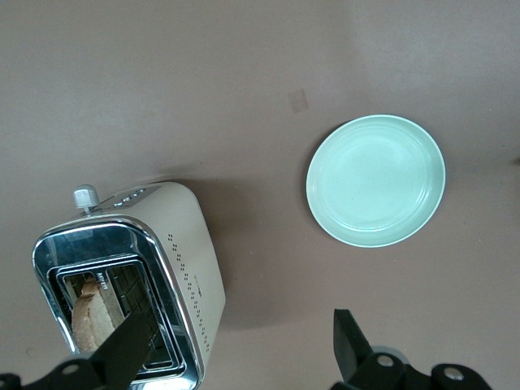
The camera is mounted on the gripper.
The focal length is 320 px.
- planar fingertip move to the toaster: 118 millimeters to the left, then 0 millimeters up.
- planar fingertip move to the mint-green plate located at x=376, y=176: 181 millimeters to the right, then 68 millimeters up.
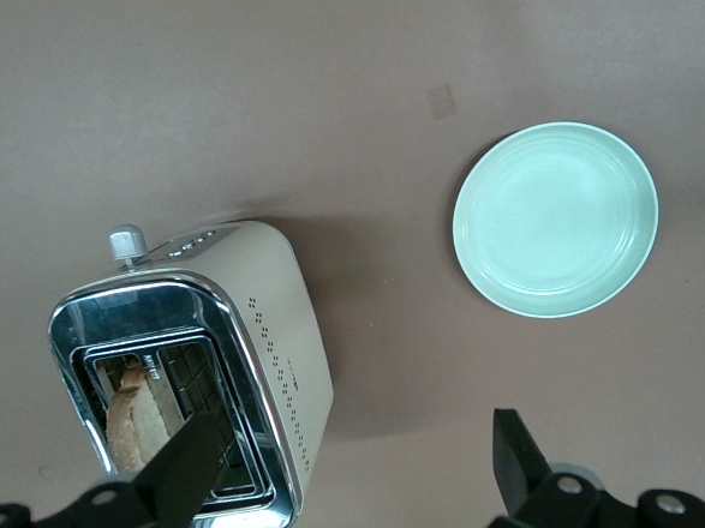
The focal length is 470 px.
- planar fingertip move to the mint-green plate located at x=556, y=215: 181 millimeters to the right, then 65 millimeters up.
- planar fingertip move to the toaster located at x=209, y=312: 116 millimeters to the left, then 0 millimeters up.
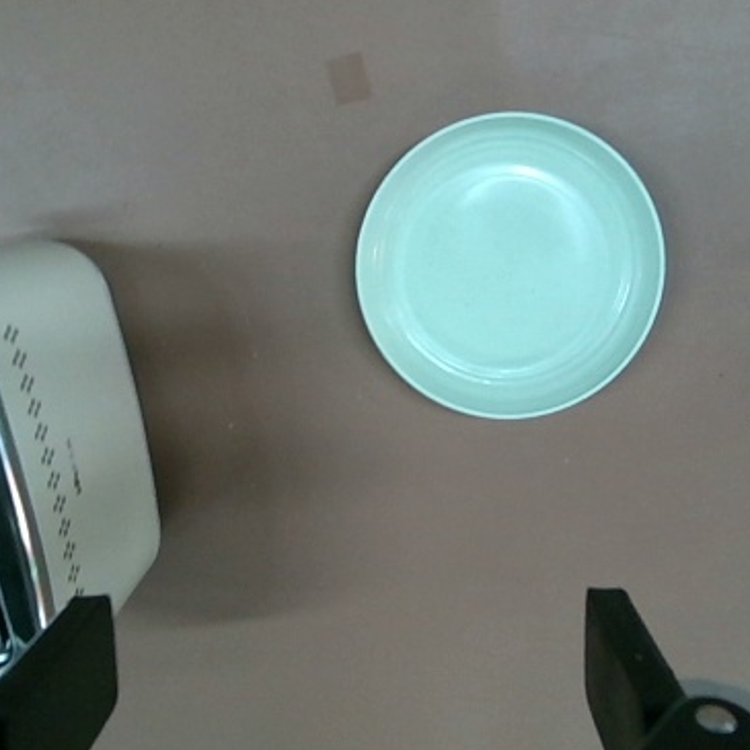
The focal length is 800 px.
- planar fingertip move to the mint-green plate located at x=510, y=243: 80 millimeters to the right, then 73 millimeters up.
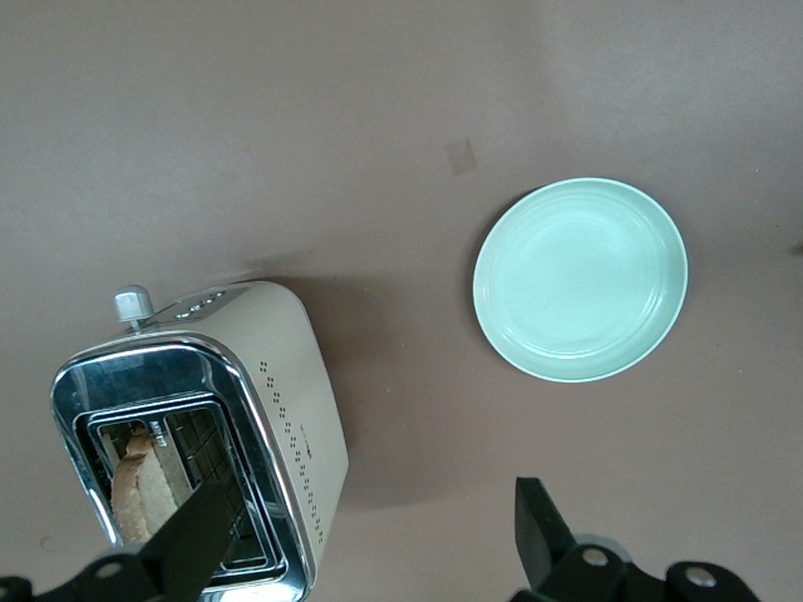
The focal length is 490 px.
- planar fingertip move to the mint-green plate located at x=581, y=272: 181 millimeters to the right, then 68 millimeters up.
